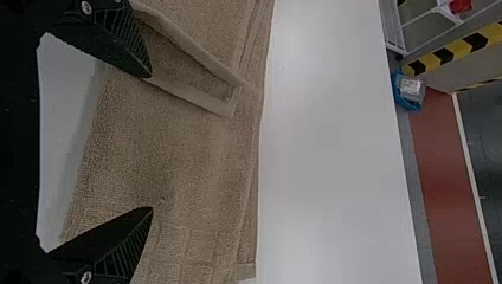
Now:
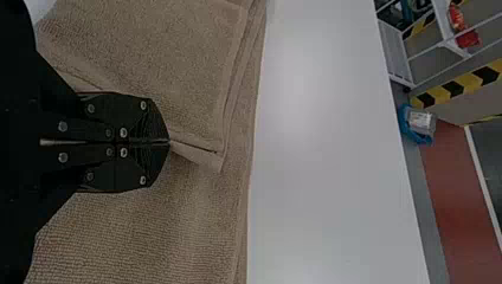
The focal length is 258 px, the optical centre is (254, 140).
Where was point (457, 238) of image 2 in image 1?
[438, 197]
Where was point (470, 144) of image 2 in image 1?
[456, 111]
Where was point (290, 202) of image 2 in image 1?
[301, 137]
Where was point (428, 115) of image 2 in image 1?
[418, 82]
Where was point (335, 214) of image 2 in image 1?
[337, 149]
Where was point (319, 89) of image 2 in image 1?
[323, 44]
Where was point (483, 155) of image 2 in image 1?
[468, 122]
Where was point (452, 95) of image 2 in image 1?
[443, 62]
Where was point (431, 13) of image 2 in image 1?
out of view
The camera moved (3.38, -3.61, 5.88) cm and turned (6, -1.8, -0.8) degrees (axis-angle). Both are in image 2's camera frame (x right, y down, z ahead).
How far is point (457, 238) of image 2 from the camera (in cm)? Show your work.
Match in image 1: (438, 197)
Lens distortion: small
Corrected for the turn = (438, 197) rotated by (-6, 1.8, 0.8) degrees = (455, 231)
Shift in y = 231 - 238 = -7 px, too small to triangulate
Depth ≈ 189.0 cm
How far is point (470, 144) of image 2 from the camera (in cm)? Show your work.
Match in image 1: (456, 111)
Lens distortion: small
Corrected for the turn = (456, 111) rotated by (-6, 1.8, 0.8) degrees = (468, 141)
Shift in y = 141 - 144 = -3 px, too small to triangulate
Depth ≈ 246.8 cm
